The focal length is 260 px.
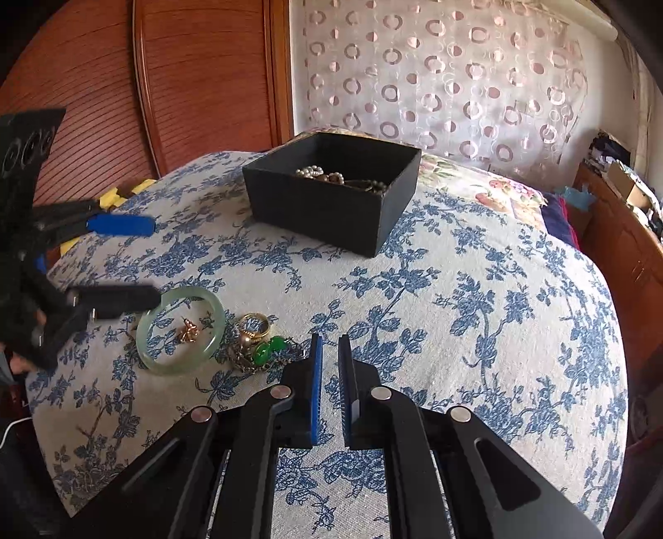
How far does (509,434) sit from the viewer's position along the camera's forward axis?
0.320ft

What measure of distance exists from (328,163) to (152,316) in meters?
0.25

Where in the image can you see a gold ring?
[255,326]

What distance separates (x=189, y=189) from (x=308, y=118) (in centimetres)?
213.4

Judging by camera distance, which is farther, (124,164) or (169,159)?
(169,159)

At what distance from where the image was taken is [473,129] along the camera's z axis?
1433 millimetres

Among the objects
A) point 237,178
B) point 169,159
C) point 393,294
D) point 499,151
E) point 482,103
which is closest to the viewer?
point 393,294

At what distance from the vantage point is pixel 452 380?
12.7 cm

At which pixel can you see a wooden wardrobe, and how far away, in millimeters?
[186,83], 638 millimeters

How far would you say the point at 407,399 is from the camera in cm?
7.5

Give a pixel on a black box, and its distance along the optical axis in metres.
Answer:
[331, 203], 0.178 metres

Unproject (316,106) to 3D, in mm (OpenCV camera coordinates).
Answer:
(-117, -1516, 1863)

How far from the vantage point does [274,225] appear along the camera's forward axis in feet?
0.75

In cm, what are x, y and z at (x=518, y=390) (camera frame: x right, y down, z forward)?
(11.6, 6.9, 11.5)

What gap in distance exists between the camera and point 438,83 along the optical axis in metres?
1.31

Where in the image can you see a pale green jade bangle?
[180, 329]

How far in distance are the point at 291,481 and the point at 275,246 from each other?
6.81 inches

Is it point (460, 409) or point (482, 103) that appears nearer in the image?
point (460, 409)

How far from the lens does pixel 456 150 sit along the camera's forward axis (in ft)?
5.32

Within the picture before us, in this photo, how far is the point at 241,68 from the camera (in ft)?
2.68
